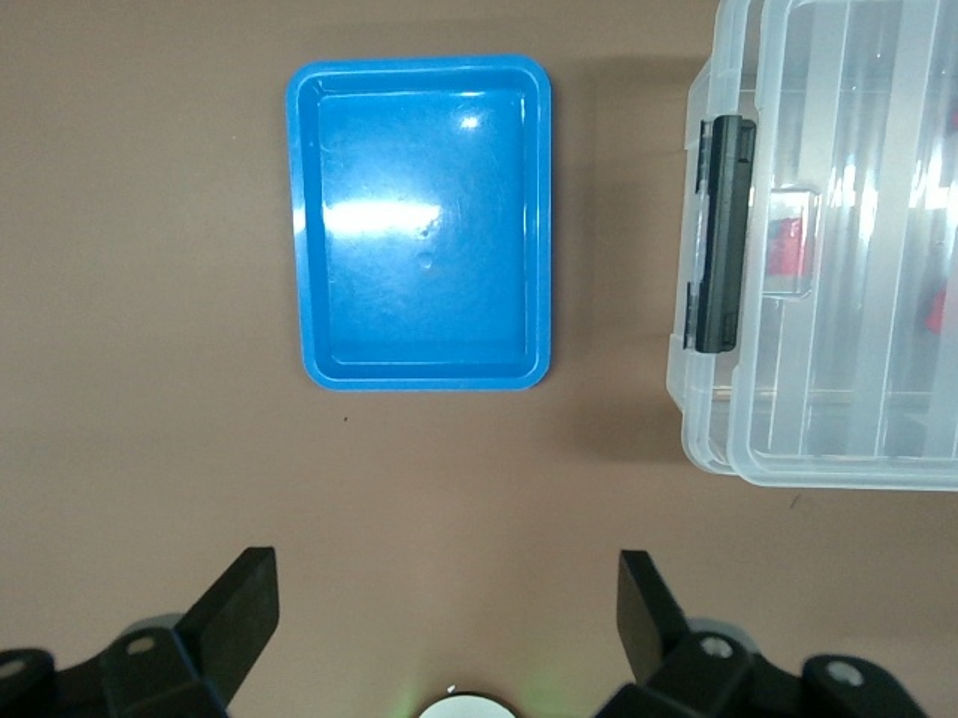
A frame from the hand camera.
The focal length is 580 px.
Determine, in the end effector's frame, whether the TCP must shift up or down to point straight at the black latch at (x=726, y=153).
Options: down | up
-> up
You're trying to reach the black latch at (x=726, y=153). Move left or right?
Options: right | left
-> right
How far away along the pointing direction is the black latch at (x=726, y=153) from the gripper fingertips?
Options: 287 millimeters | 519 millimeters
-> 287 millimeters
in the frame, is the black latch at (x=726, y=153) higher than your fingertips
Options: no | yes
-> yes
